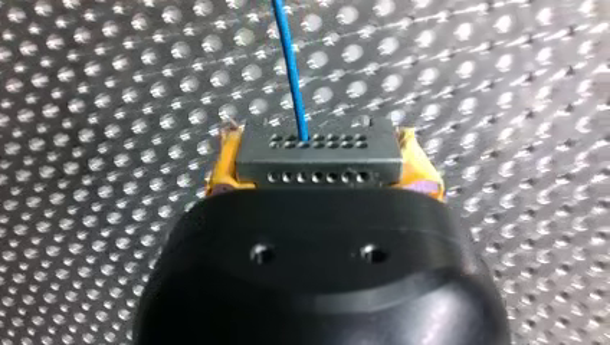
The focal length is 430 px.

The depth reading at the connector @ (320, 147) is 11.9 cm.
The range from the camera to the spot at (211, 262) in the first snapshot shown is 7.4 cm.
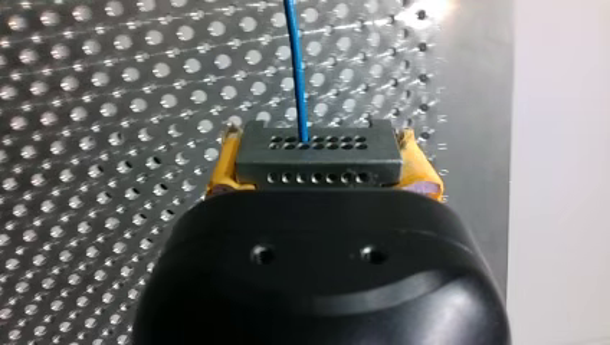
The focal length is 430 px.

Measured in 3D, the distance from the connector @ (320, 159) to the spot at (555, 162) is 28.6 cm.
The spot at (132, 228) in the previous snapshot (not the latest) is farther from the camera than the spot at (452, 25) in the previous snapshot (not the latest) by 7.6 cm.
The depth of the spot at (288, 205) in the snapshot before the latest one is 8.6 cm.
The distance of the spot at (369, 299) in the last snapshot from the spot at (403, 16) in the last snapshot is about 25.2 cm.
